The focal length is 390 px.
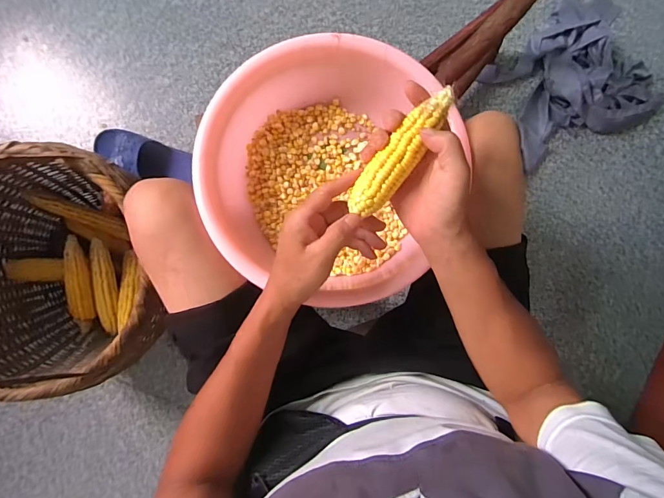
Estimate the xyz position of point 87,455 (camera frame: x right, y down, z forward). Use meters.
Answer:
(-0.518, 0.441, 0.879)

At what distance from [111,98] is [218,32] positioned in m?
0.282

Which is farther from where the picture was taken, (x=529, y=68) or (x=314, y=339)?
(x=529, y=68)

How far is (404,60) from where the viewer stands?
45.9 centimetres

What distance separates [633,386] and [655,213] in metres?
0.445

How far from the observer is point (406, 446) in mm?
319

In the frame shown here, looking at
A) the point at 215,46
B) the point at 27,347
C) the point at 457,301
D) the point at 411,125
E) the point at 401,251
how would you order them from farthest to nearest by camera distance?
the point at 215,46 > the point at 27,347 > the point at 401,251 > the point at 457,301 > the point at 411,125

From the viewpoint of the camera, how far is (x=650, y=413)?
74.6 centimetres

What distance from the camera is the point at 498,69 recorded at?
926 mm

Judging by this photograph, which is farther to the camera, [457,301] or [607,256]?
[607,256]

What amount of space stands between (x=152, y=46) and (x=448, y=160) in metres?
0.855

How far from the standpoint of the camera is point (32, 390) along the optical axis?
0.603 metres

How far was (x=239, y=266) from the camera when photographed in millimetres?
459

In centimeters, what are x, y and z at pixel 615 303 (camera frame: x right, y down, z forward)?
(72.8, 14.0, 93.1)

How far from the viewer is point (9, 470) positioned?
870 millimetres

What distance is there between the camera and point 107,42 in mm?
917

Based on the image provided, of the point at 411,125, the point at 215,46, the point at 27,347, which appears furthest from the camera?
the point at 215,46

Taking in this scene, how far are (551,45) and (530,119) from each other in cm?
19.0

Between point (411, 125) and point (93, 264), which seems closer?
point (411, 125)

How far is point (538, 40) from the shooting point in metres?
0.908

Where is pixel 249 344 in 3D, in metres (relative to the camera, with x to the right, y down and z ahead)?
(-0.080, 0.095, 0.390)

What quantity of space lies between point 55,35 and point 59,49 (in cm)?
3.4

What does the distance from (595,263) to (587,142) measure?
0.306 metres
